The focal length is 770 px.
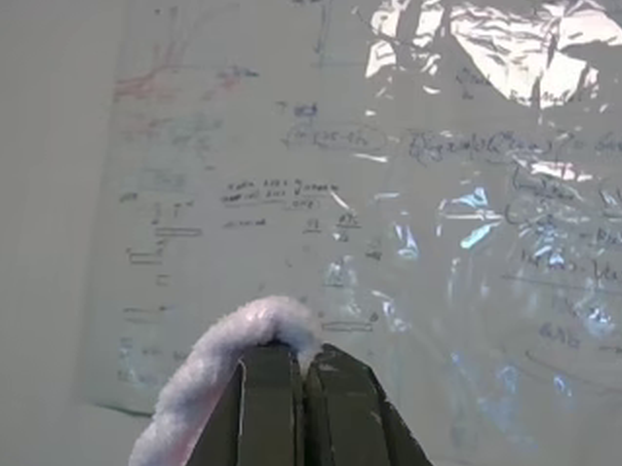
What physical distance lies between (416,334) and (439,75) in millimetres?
399

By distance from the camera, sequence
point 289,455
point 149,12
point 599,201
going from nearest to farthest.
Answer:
point 289,455 → point 599,201 → point 149,12

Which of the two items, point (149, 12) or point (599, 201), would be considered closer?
point (599, 201)

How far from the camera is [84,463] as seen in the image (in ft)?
4.336

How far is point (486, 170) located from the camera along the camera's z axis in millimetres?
1183

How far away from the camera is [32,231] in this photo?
1437 mm

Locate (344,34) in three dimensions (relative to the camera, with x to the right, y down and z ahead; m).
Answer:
(0.050, -0.320, 1.296)

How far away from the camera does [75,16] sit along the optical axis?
1.486 m

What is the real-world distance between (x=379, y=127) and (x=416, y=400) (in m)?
0.427

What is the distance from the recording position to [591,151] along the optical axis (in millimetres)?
1138

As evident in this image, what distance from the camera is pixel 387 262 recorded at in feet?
3.967

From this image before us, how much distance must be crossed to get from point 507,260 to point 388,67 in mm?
359

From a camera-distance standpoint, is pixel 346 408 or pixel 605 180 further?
pixel 605 180

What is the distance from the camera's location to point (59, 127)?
1.455 metres

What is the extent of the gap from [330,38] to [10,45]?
2.225 ft

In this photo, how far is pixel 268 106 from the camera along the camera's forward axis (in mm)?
1317

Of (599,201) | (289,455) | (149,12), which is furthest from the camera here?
(149,12)

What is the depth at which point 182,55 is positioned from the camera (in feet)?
4.563

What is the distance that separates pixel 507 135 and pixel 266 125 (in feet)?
1.267

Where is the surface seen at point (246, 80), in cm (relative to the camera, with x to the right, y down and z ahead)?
(-11.2, -25.8, 134.0)

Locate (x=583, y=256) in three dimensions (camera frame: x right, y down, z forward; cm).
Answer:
(37.4, 3.6, 111.7)

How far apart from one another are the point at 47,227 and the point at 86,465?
452 millimetres
